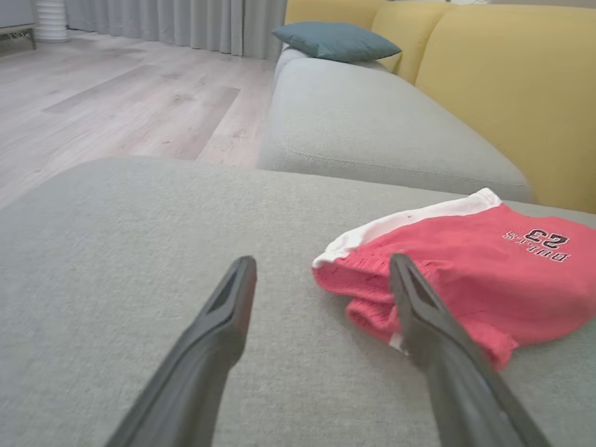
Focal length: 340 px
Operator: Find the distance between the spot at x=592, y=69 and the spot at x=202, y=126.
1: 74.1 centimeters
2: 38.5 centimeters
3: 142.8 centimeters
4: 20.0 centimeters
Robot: 3: 142.8 centimeters
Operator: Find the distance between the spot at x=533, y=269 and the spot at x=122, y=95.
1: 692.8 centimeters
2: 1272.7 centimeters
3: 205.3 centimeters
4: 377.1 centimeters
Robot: 3: 205.3 centimeters
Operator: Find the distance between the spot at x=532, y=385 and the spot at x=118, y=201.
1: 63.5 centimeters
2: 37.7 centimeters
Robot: 2: 37.7 centimeters
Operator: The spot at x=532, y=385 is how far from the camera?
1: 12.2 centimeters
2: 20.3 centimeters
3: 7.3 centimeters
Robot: 2: 20.3 centimeters
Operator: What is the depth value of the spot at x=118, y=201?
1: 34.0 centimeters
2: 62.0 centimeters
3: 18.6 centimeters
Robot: 1: 34.0 centimeters
